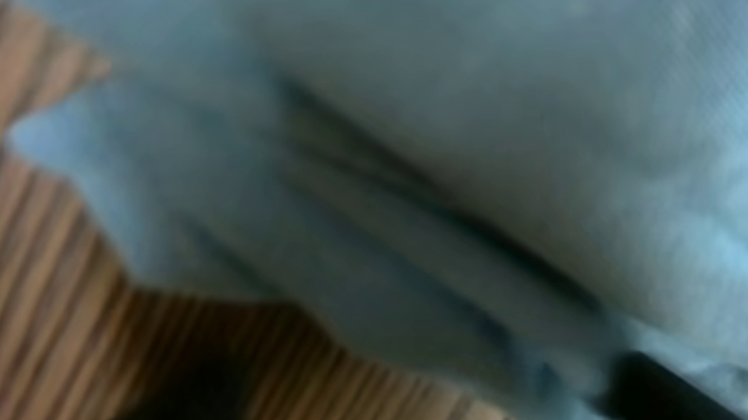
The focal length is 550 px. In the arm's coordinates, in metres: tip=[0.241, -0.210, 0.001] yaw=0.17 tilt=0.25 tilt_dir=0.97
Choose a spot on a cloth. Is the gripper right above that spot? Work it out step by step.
Cloth: pixel (532, 120)
Going straight down, the gripper lands at: (425, 371)
Error right in the picture ≈ 0.017 m
Error up in the picture ≈ 0.045 m
Picture right, in the arm's axes = (cos(yaw), sin(yaw)) = (cos(0.17), sin(0.17)) = (0.986, 0.169)
Picture up, in the arm's axes = (-sin(yaw), cos(yaw)) = (-0.169, 0.986)
Move = error right × picture right + error up × picture up = 0.017 × (0.986, 0.169) + 0.045 × (-0.169, 0.986) = (0.009, 0.047) m
Goal = tip + move = (0.241, -0.210) + (0.009, 0.047) = (0.250, -0.163) m
Length of the move = √(0.009² + 0.047²) = 0.048 m
Lined up (within 0.02 m)? 0.048 ≥ 0.02, so no
